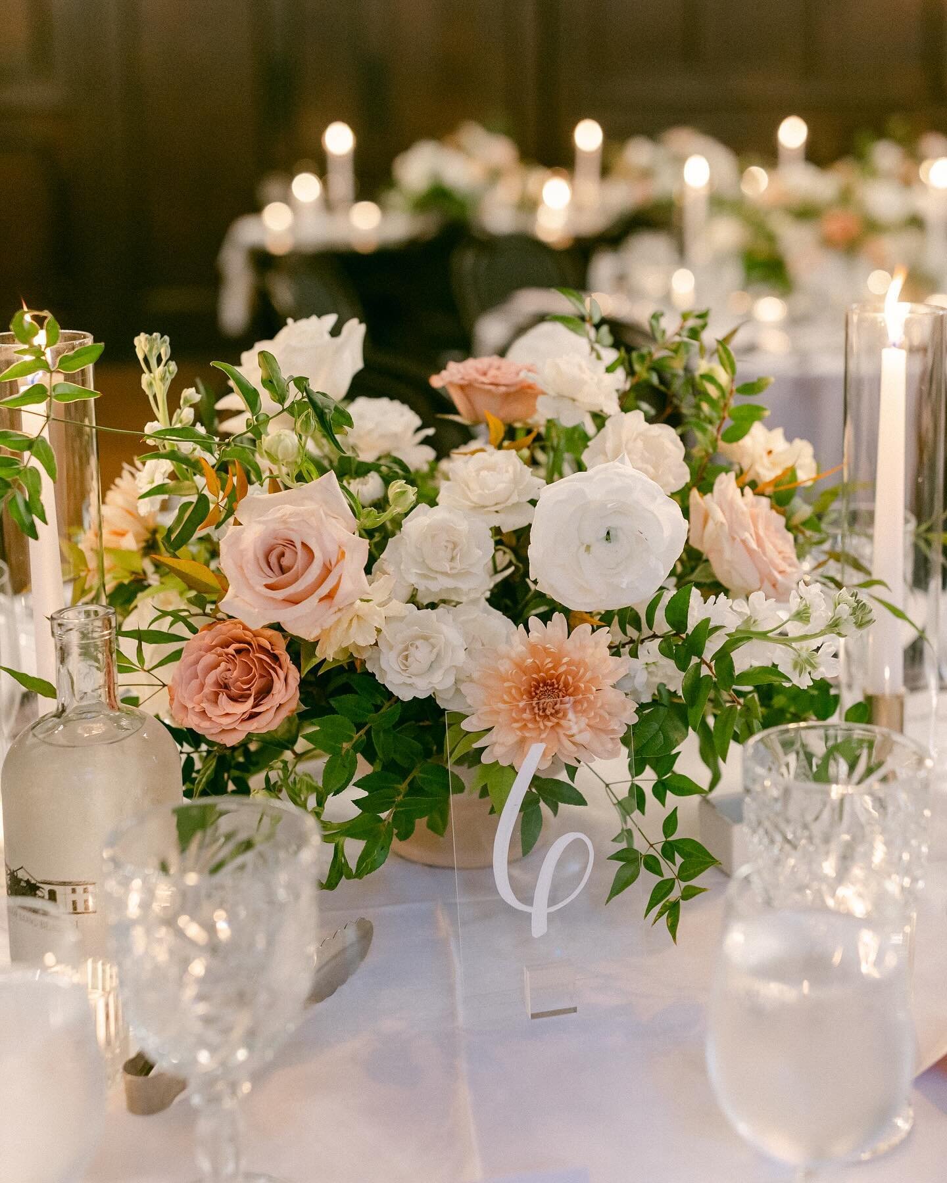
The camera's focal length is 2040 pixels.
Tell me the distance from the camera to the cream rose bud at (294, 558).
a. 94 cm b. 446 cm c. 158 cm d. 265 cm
a.
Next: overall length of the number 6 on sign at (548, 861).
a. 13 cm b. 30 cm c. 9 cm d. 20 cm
c.
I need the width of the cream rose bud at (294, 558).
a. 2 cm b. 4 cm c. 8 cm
c.
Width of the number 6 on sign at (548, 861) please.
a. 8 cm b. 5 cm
b.
